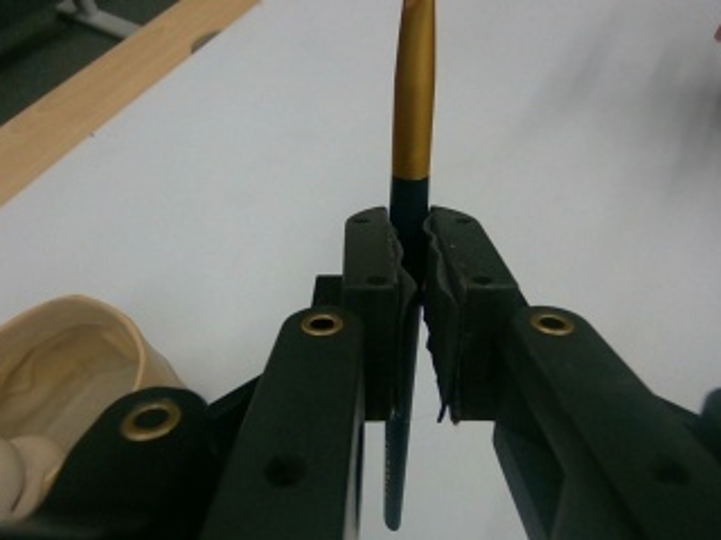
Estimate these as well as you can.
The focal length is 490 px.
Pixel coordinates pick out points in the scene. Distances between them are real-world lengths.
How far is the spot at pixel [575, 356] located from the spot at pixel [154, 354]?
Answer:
17.0 cm or so.
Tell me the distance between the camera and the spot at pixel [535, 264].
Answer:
It's 28.0 cm away.
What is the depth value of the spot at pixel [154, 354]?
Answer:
Its depth is about 19.5 cm.
